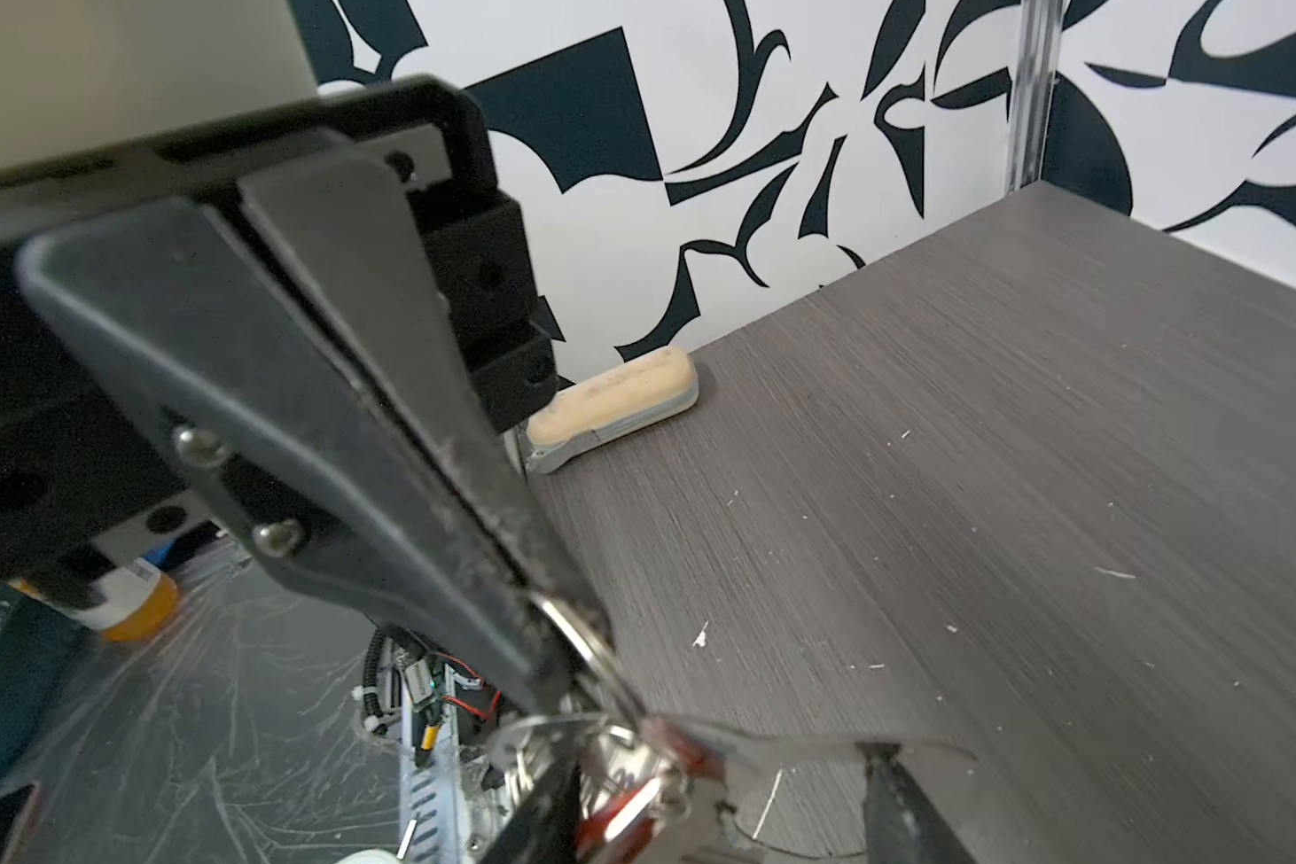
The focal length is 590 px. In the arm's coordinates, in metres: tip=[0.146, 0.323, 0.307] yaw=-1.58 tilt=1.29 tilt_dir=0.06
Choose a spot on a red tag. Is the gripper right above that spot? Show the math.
Red tag: at (633, 840)
Going straight down, the gripper lands at: (719, 788)
Offset right in the image: about -0.010 m
Offset up in the image: about -0.009 m
Image right, in the arm's axes = (cos(yaw), sin(yaw)) = (cos(-1.58), sin(-1.58)) = (-0.009, -1.000)
Image up, in the arm's axes = (-sin(yaw), cos(yaw)) = (1.000, -0.009)
Move = offset right * image right + offset up * image up = -0.010 * (-0.009, -1.000) + (-0.009) * (1.000, -0.009) = (-0.009, 0.010) m
Target = tip + move = (0.146, 0.323) + (-0.009, 0.010) = (0.137, 0.333) m
Distance to move = sqrt((-0.009)^2 + 0.010^2) = 0.013 m
Lined up (within 0.02 m)? 0.013 < 0.02, so yes
